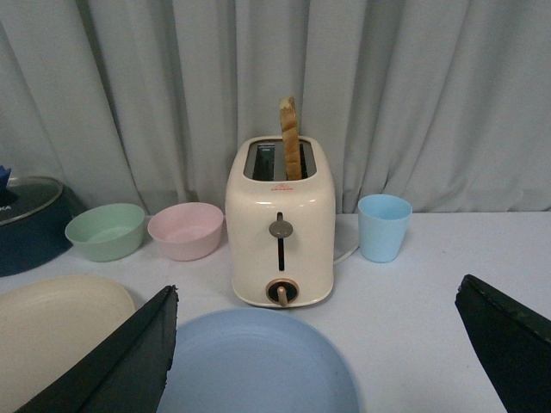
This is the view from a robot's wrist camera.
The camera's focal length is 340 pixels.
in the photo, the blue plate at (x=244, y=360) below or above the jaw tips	below
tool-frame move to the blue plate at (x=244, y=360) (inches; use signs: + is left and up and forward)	[1.7, -9.9, 6.2]
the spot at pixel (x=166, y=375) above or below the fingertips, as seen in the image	below
